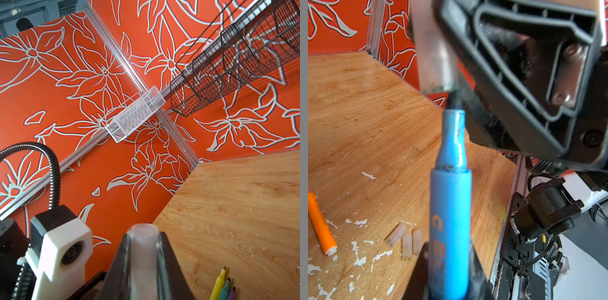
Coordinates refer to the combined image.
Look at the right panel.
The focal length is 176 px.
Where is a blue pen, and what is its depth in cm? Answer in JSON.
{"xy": [449, 230], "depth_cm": 5.9}
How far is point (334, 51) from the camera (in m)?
0.630
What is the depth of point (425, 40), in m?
0.062
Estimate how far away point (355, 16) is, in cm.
62.6
